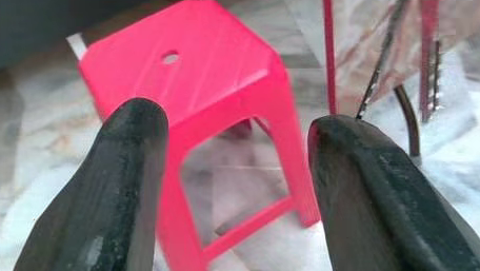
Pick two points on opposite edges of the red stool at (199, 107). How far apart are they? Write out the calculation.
Physical span ≈ 45.2 cm
Opposite edges: (156, 12), (255, 231)
Span in pixels = √((255 - 156)² + (231 - 12)²) = 240 px
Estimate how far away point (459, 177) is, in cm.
91.3
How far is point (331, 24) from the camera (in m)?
0.627
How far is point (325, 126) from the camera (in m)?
0.097
